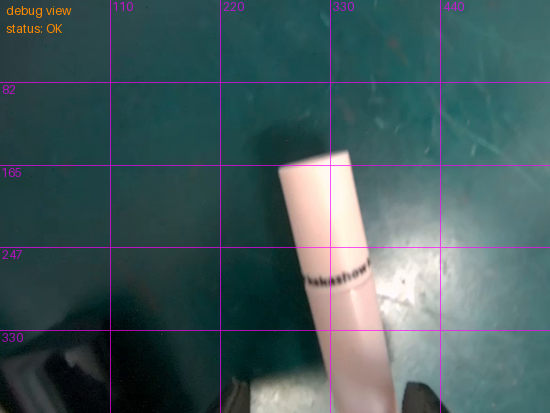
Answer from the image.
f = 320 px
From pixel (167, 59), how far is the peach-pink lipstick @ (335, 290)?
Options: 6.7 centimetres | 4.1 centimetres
6.7 centimetres

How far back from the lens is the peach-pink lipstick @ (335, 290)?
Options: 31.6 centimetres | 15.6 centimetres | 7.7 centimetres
7.7 centimetres

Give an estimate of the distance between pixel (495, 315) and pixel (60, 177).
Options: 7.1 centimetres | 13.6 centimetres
13.6 centimetres

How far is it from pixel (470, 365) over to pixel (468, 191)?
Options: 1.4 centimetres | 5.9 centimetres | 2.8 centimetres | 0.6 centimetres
5.9 centimetres

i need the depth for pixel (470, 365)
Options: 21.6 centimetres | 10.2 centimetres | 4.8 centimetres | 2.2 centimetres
10.2 centimetres

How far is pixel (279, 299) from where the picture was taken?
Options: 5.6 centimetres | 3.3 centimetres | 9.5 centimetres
9.5 centimetres

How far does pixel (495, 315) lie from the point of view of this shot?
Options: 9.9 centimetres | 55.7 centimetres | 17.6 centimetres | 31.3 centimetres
9.9 centimetres

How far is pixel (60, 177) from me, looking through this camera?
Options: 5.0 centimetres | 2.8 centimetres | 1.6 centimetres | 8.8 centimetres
8.8 centimetres

